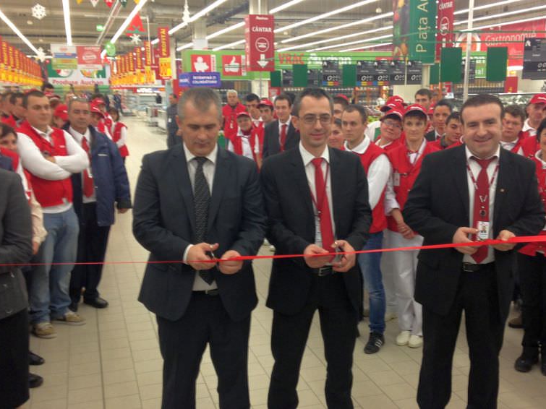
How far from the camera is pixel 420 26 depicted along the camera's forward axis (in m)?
9.75

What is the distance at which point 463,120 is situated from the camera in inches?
98.2

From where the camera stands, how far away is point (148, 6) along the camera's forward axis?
21.7 metres

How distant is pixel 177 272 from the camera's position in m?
2.28

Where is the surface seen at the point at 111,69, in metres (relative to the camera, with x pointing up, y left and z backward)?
(8.91, 10.69, -36.05)

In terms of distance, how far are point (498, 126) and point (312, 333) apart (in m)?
2.40

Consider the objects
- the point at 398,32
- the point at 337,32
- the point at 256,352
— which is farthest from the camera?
the point at 337,32

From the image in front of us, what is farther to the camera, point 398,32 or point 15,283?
point 398,32

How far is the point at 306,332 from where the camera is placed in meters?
2.61

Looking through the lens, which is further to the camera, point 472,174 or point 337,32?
point 337,32

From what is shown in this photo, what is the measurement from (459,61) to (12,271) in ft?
23.5

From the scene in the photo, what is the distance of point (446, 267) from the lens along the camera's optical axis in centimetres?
254

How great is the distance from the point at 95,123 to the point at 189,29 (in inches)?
892

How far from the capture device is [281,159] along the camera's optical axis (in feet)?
8.39

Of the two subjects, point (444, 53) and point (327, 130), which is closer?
point (327, 130)

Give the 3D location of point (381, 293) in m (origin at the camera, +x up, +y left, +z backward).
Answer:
(-0.66, -0.81, -3.97)

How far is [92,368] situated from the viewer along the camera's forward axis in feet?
12.4

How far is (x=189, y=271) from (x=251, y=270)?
319 millimetres

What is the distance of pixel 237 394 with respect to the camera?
2442mm

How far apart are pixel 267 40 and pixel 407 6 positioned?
356cm

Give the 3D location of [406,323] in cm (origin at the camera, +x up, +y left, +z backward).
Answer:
(-90, -101, -402)

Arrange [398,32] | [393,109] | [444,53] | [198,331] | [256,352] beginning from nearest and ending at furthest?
[198,331] < [256,352] < [393,109] < [444,53] < [398,32]

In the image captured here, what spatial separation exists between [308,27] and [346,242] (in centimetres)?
2775
